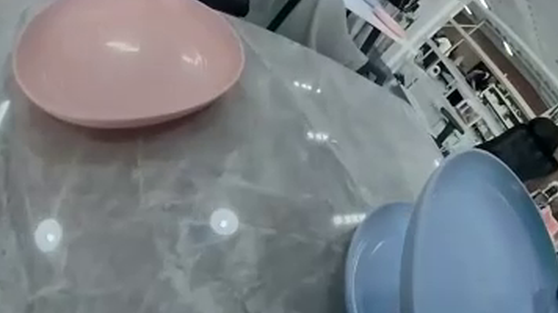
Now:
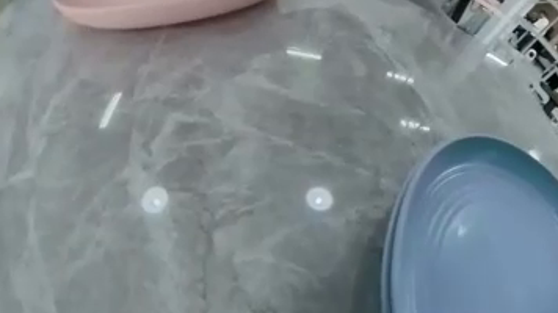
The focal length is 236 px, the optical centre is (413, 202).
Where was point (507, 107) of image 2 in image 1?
[410, 158]
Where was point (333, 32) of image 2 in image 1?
[276, 115]
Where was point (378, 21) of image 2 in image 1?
[310, 93]
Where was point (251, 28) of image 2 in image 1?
[214, 121]
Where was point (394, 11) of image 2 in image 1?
[321, 78]
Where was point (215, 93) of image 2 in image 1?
[208, 196]
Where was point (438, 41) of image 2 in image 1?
[359, 107]
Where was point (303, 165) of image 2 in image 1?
[285, 246]
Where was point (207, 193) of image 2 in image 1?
[232, 278]
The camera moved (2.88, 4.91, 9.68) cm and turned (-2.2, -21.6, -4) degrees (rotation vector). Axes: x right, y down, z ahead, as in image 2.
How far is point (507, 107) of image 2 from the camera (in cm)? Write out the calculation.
Same point in image 1: (410, 158)
Lens distortion: too large to triangulate
Estimated depth ≈ 34.8 cm
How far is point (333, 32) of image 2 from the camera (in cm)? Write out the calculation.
Same point in image 1: (276, 115)
Lens distortion: too large to triangulate
Estimated depth ≈ 20.8 cm
